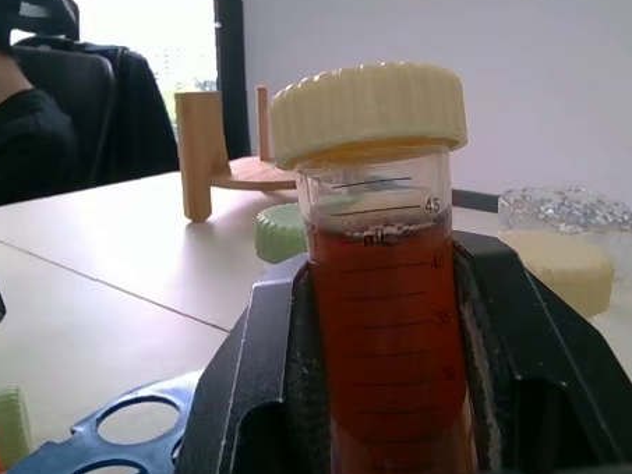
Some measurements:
Find the depth of the dark brown tube seen at [385, 332].
Looks like 82 millimeters.
Find the distance between point [359, 276] and the camera.
Looks like 82 millimeters.
Between point [476, 299] and point [190, 120], which is nearer the lens?
Pretty sure it's point [476, 299].
Looking at this photo, would you say point [339, 128] is nearer to the camera than point [221, 218]?
yes
Does point [313, 112] lie farther from the camera than point [140, 310]?
no
How long would a straight line from point [359, 276] to the dark brown tube seen at [385, 332] be?
~9 millimeters
